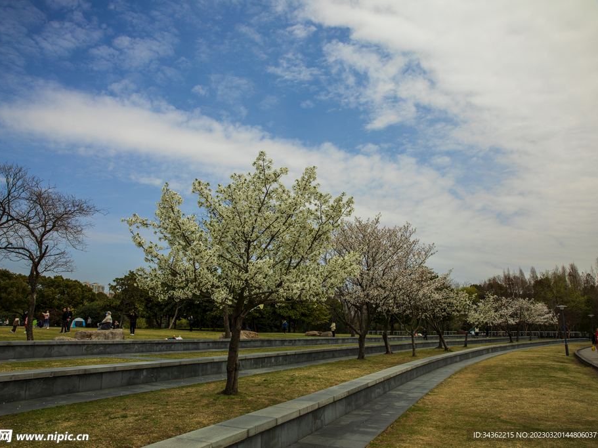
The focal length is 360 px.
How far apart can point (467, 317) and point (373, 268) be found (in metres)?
30.4

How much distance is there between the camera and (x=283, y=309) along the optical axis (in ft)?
124

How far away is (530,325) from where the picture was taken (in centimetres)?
7341

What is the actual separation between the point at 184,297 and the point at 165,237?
171 cm

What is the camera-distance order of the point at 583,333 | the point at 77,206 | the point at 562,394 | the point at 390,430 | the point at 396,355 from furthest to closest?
1. the point at 583,333
2. the point at 396,355
3. the point at 77,206
4. the point at 562,394
5. the point at 390,430

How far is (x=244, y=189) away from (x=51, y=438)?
6379mm

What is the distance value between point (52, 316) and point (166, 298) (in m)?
51.4

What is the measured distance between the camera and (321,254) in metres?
10.8

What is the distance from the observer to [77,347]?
1380 centimetres

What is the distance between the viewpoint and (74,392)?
28.5 feet

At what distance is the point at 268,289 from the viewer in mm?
9507

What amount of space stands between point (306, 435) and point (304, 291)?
337cm

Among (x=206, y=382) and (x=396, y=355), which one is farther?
(x=396, y=355)

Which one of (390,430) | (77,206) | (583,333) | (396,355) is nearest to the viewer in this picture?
(390,430)

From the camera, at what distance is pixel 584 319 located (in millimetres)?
70072

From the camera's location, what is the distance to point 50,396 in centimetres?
819

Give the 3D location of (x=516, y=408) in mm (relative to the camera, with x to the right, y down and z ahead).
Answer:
(5870, 5000, 9985)

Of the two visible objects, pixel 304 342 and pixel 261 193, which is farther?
pixel 304 342

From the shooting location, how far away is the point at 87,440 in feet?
17.8

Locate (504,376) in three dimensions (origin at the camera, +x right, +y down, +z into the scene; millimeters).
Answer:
(9156, 6840, 16453)

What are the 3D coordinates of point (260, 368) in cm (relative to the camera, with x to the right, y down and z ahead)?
(-162, 608, 1511)

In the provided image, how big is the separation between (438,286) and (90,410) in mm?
28280

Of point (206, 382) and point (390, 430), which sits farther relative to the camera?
point (206, 382)
